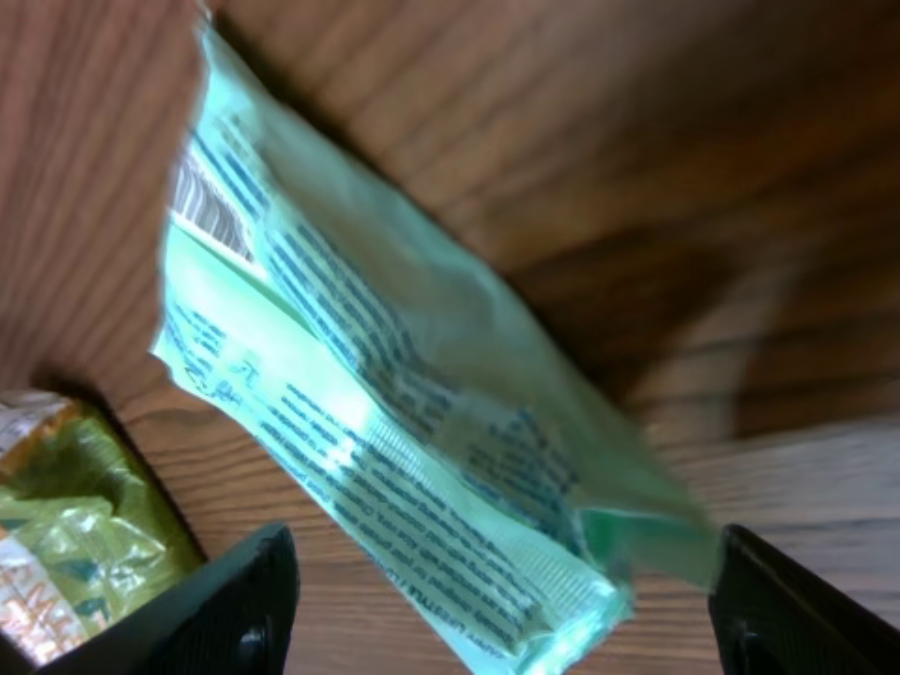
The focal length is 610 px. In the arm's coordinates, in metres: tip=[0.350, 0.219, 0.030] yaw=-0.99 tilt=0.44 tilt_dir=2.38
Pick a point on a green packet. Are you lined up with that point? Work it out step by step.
Green packet: at (349, 334)
Spot straight below the gripper: (504, 549)
Error right in the picture ≈ -0.031 m
Error up in the picture ≈ 0.029 m
Picture right, in the arm's axes = (cos(yaw), sin(yaw)) = (cos(-0.99), sin(-0.99)) = (0.549, -0.836)
Picture up, in the arm's axes = (-sin(yaw), cos(yaw)) = (0.836, 0.549)
Move = error right × picture right + error up × picture up = -0.031 × (0.549, -0.836) + 0.029 × (0.836, 0.549) = (0.007, 0.042) m
New position = tip + move = (0.350, 0.219) + (0.007, 0.042) = (0.357, 0.261) m
Length of the move = √(0.007² + 0.042²) = 0.043 m
Lined up (within 0.02 m)? 0.043 ≥ 0.02, so no
